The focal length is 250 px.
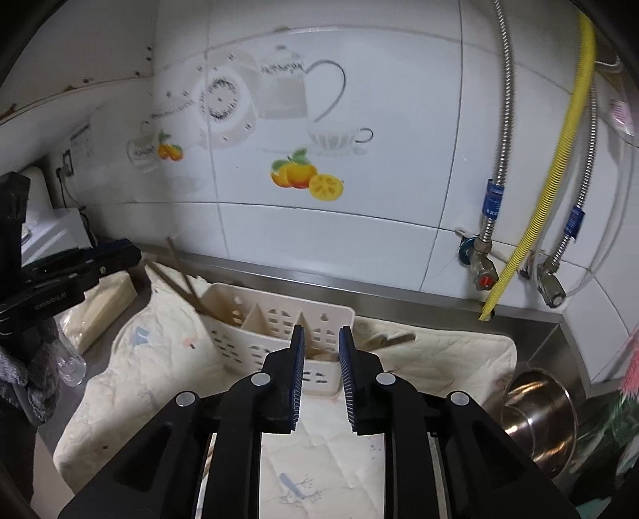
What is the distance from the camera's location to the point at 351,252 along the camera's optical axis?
13.99 inches

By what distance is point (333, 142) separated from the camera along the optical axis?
269mm

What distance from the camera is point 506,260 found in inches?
11.26

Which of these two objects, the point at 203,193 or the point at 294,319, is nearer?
the point at 294,319

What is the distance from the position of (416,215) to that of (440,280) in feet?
0.367

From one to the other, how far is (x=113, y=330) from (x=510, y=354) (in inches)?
32.51

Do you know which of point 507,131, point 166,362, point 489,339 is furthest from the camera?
point 166,362

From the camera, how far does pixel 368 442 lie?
0.274m

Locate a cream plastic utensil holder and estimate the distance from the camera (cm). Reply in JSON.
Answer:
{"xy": [255, 339], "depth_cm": 26.4}

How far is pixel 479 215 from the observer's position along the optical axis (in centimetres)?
26.5

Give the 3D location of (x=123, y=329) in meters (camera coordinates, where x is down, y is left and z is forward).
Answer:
(0.118, 0.399, 0.375)

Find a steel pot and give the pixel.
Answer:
(535,415)

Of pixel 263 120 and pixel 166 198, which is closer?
pixel 263 120

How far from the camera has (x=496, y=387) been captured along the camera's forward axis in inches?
12.29

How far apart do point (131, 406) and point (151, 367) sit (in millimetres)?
87

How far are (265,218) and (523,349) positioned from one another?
52.4 cm

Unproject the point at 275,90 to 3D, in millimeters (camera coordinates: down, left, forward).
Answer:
(-225, 53, 241)

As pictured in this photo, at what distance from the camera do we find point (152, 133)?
30.6 centimetres

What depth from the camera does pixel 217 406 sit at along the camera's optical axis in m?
0.067

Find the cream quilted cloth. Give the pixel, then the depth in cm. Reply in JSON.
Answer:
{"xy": [439, 367], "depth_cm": 35.5}
